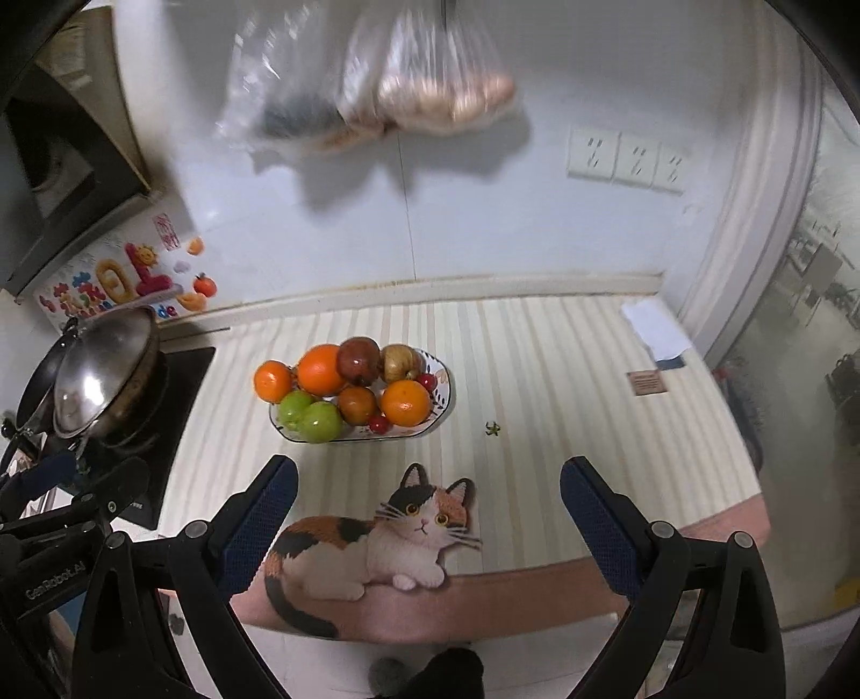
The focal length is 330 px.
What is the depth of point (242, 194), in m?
0.442
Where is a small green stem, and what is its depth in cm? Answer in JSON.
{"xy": [492, 428], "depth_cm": 45.2}
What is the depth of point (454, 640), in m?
0.277
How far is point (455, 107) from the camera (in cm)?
30.8
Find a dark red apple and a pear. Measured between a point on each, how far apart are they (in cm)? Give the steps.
Dark red apple: at (358, 360), depth ≈ 41.8 cm
Pear: at (399, 361), depth ≈ 46.2 cm
Offset in the image plane ≈ 4.8 cm
Depth offset = 46.2 - 41.8 = 4.4 cm
Total distance = sqrt(offset in the image plane^2 + depth offset^2) = sqrt(4.8^2 + 4.4^2) = 6.5 cm
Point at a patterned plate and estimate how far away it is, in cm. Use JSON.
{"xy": [438, 409], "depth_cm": 45.7}
